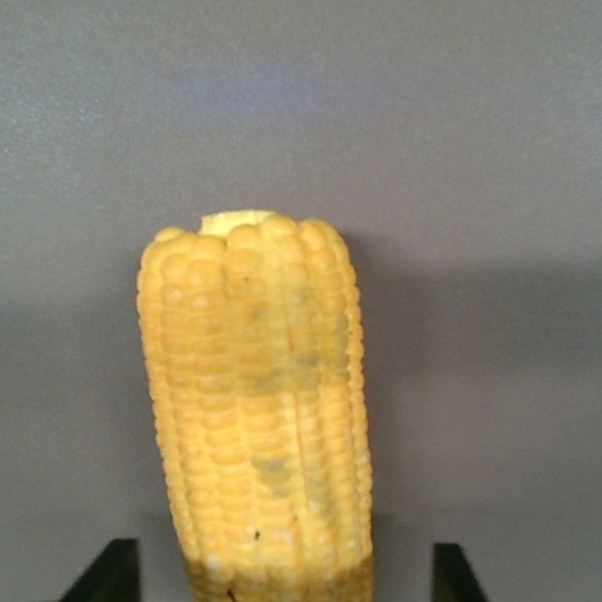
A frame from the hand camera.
[request] lateral offset of the corn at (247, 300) from the gripper fingers in cm? Answer in JSON. Count right as positive.
[reply] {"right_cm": -0.6}
[request] Teleop question: on the wrist feed, do I drive up or down to aim at the corn? Answer in JSON.
[reply] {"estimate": "up"}
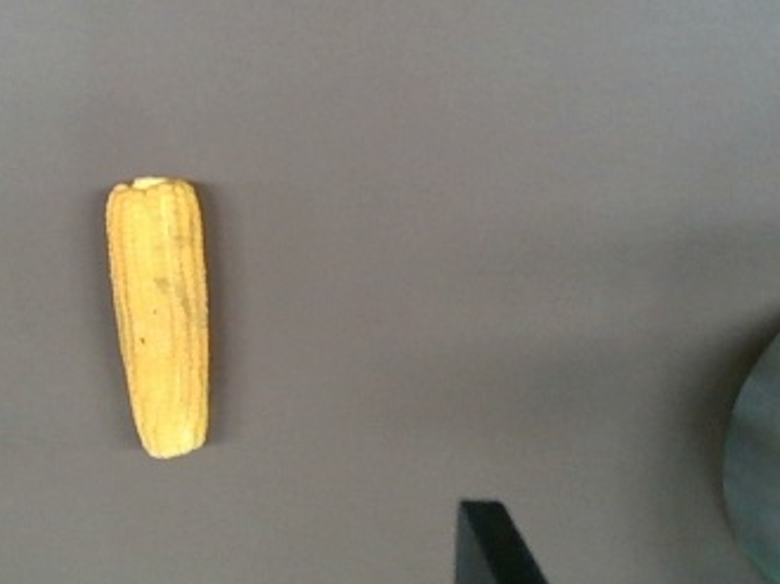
[request] lateral offset of the corn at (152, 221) from the gripper fingers in cm? Answer in JSON. Positive means right.
[reply] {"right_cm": -4.1}
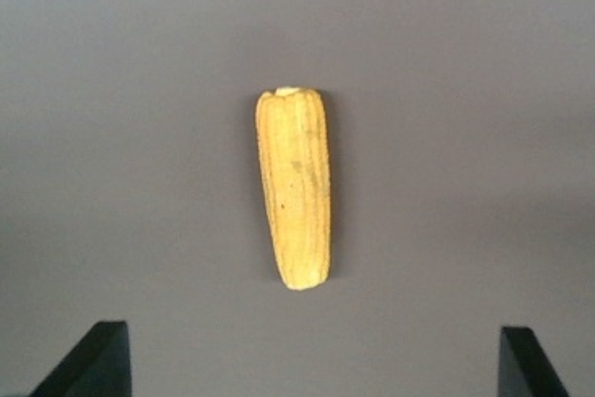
[request] lateral offset of the corn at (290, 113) from the gripper fingers in cm? Answer in JSON. Use signs: + is right.
[reply] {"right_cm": -3.8}
